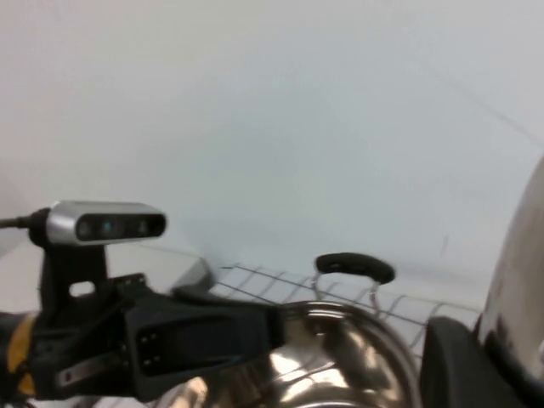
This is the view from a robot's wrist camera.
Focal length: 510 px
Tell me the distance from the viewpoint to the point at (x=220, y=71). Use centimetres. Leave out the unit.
56
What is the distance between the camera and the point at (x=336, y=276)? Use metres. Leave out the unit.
0.69
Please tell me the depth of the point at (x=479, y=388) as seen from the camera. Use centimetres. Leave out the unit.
8
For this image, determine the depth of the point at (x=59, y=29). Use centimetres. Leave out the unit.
67
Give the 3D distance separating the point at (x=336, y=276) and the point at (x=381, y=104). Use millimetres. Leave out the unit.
278
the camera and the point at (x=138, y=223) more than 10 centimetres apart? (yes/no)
Yes
